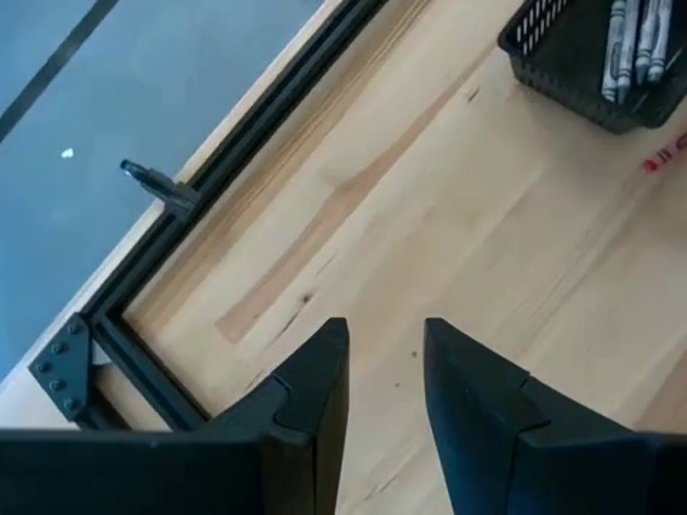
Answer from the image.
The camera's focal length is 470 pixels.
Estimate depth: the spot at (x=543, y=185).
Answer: ~32.7 cm
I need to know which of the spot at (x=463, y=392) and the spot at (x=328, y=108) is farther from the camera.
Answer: the spot at (x=328, y=108)
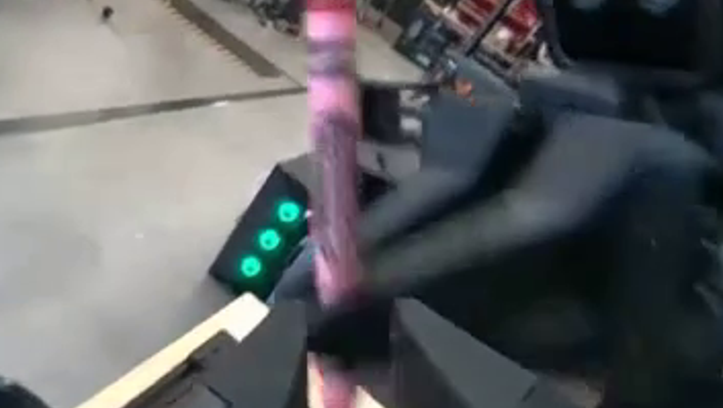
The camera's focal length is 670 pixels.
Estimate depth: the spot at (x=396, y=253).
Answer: ~13.1 cm
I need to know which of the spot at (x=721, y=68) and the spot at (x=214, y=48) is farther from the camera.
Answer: the spot at (x=214, y=48)
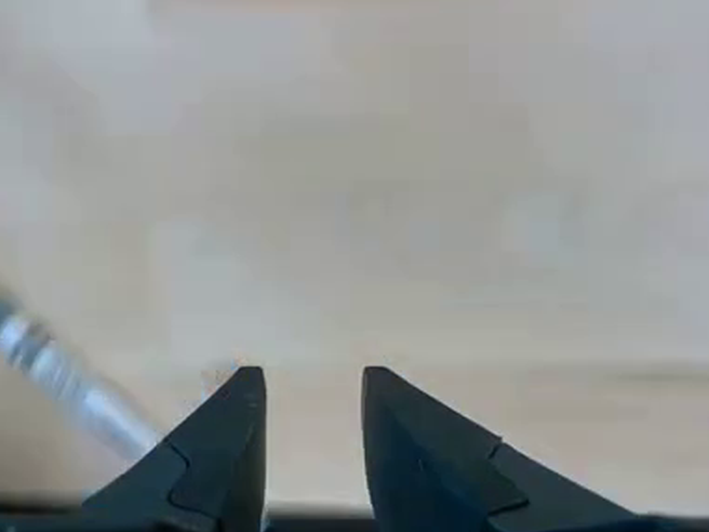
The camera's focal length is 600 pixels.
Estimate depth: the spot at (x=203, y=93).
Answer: ~13.0 cm
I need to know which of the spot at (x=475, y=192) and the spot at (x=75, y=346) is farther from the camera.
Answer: the spot at (x=75, y=346)
